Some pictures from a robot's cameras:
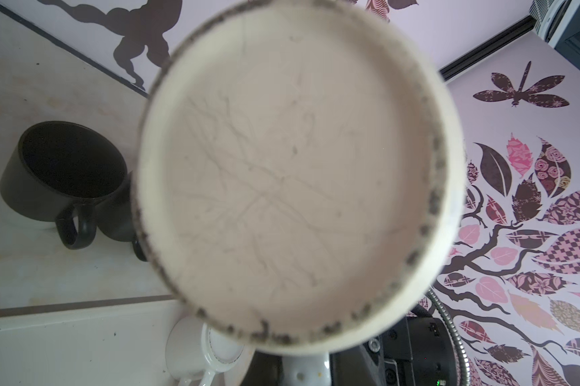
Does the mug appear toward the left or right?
left

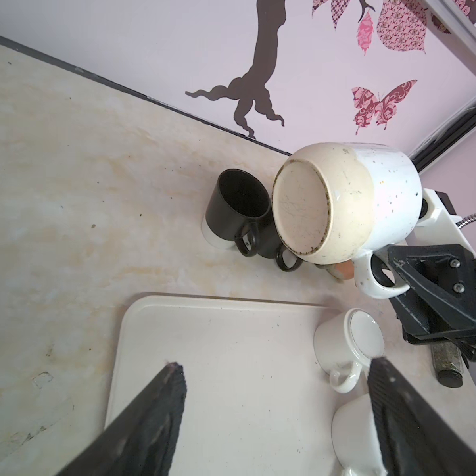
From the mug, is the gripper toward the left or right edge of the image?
left

